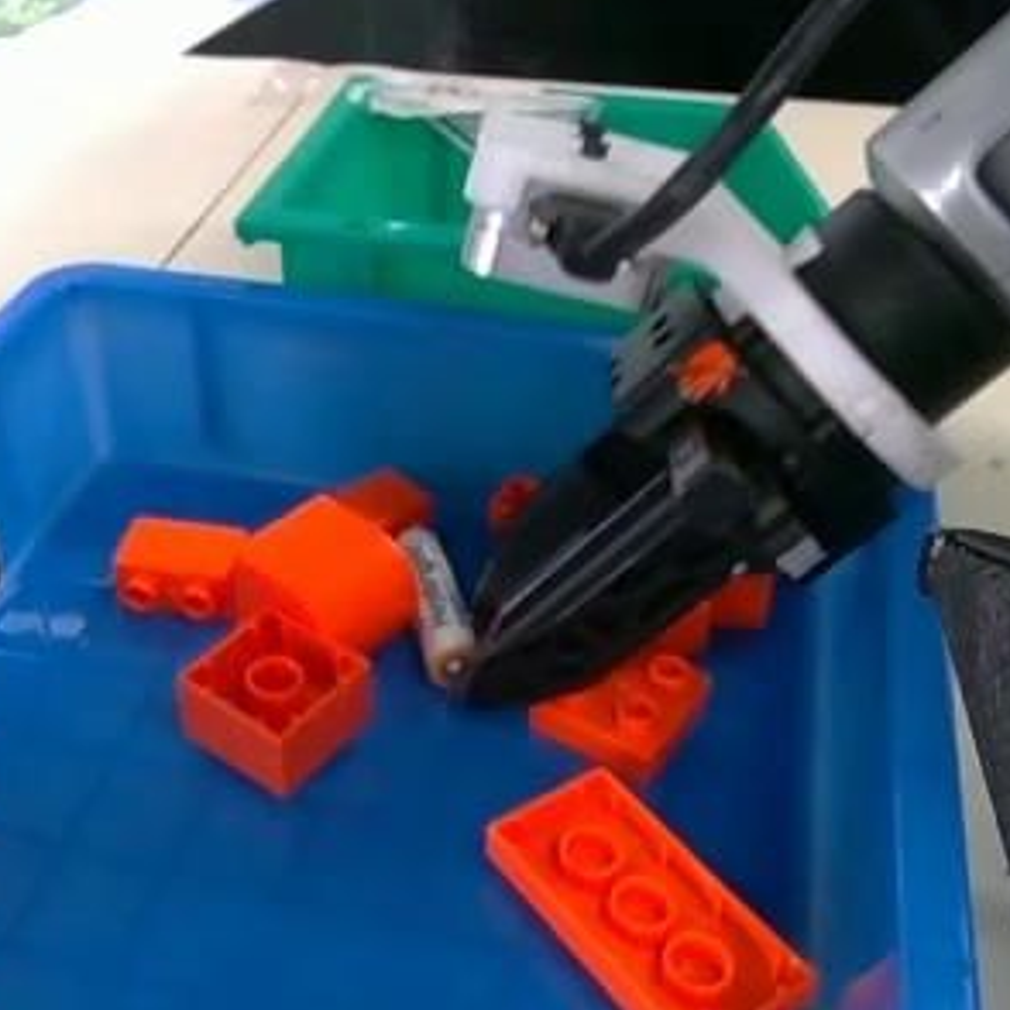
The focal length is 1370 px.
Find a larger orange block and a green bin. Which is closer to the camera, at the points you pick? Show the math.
Larger orange block: pixel (654, 925), depth ~ 23.9 cm
Green bin: pixel (362, 231), depth ~ 36.8 cm
Comparison: 23.9 < 36.8
Answer: larger orange block
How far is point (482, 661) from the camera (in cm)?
29.2
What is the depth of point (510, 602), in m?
0.29
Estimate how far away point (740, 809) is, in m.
0.27
